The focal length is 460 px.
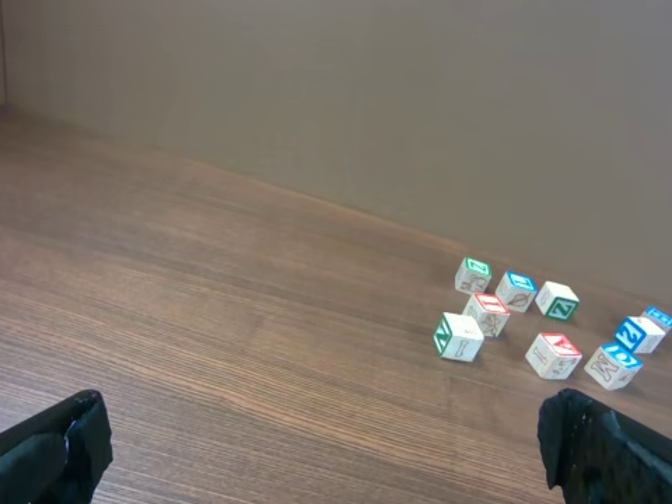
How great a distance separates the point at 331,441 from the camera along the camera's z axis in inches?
11.53

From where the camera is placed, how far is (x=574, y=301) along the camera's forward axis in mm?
503

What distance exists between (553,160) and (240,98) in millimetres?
408

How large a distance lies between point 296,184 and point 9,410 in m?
0.443

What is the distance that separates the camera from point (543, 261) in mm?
631

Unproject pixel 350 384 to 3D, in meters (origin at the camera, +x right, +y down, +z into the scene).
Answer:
(0.011, 0.100, 0.342)

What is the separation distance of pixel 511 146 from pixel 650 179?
0.177 m

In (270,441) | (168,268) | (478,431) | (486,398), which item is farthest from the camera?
(168,268)

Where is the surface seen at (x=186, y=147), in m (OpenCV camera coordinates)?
(-0.208, -0.145, 0.632)

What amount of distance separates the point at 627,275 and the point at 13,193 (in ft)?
2.448

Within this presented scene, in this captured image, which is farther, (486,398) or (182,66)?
(182,66)

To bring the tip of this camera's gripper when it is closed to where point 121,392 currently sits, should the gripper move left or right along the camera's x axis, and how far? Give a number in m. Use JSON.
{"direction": "left", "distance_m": 0.133}

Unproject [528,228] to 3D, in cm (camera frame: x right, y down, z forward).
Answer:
(25.9, -3.1, 61.3)

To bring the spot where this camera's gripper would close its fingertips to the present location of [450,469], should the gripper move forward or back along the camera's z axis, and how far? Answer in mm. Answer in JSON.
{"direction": "forward", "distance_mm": 203}

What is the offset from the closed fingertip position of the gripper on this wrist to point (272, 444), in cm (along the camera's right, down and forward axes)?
(-3.8, 8.5, 18.4)

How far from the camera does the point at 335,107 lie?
57.9cm

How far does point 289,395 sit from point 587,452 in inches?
10.06

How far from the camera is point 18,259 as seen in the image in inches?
14.19

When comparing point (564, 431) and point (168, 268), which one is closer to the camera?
point (564, 431)

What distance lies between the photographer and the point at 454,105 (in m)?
0.557

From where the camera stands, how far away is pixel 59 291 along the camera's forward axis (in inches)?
13.50

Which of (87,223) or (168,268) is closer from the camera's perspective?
(168,268)

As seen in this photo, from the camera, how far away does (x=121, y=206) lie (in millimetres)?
473

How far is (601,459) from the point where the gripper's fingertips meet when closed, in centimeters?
5.0

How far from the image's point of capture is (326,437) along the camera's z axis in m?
0.295

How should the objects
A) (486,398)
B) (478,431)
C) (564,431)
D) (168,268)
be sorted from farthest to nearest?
(168,268)
(486,398)
(478,431)
(564,431)

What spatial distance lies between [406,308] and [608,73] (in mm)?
362
